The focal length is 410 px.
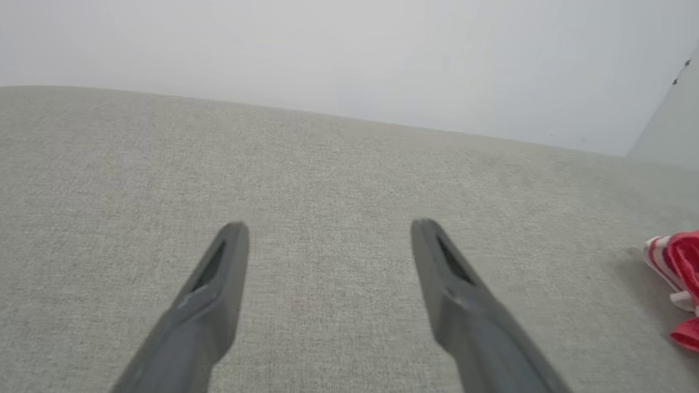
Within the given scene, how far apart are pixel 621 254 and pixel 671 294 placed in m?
0.04

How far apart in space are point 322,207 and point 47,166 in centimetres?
21.3

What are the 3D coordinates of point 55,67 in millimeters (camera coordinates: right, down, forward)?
(-420, -185, 554)

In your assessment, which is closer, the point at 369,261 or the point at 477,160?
the point at 369,261

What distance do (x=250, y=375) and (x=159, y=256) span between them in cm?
9.6

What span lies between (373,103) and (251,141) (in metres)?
0.33

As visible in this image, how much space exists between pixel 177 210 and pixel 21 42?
1.534 ft

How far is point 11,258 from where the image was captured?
232 millimetres

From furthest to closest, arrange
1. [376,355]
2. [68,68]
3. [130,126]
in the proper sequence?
[68,68] > [130,126] > [376,355]

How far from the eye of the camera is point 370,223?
30.9 cm

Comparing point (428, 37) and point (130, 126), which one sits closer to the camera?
point (130, 126)

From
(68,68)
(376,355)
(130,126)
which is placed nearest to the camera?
(376,355)

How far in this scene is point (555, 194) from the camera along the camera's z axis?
0.40 metres

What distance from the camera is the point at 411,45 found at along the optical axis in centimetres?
61.8

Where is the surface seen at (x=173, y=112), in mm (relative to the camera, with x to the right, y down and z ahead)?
(-180, -87, 411)

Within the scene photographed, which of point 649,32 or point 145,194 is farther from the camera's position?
point 649,32

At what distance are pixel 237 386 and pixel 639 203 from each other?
427mm

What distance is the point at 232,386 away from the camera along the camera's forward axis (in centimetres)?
20.1

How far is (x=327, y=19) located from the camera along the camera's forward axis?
0.58 m

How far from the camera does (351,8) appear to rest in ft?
1.88

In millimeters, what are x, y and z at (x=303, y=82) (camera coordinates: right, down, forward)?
(-71, -179, 625)

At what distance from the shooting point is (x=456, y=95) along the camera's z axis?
2.233 feet

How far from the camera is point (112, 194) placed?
0.948 feet
